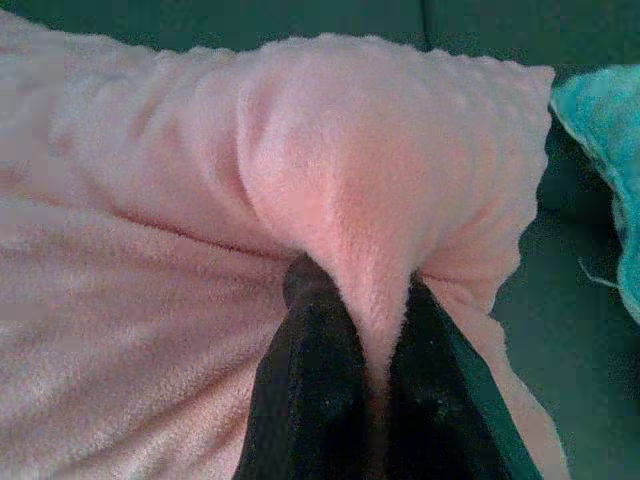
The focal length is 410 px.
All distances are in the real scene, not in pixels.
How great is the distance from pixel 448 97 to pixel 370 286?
54mm

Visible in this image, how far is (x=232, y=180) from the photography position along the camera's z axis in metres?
0.095

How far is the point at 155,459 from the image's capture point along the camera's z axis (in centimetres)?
8.6

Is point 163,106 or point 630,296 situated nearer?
point 163,106

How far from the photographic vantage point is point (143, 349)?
0.092 m

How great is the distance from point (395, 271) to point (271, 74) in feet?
0.169

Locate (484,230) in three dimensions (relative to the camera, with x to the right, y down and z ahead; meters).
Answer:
(0.046, -0.002, 0.113)

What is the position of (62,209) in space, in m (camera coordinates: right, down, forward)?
(-0.067, -0.007, 0.104)

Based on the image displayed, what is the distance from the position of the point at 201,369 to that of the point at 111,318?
0.024m

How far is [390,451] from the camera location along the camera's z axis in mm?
66

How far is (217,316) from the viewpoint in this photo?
0.329 feet

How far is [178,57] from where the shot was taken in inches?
5.38

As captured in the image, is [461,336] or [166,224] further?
[166,224]

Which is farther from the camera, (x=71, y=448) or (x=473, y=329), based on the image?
(x=473, y=329)

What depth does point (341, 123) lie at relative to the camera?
71 mm

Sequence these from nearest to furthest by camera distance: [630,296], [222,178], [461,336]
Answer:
1. [461,336]
2. [222,178]
3. [630,296]

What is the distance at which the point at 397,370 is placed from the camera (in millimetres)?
63

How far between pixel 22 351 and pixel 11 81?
3.99 inches

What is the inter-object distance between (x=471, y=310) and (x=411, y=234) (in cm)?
5.4

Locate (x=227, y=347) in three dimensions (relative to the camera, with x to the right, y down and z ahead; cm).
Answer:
(-2.2, 2.6, 9.6)

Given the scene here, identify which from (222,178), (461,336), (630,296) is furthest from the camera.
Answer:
(630,296)

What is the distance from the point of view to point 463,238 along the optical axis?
0.108 m
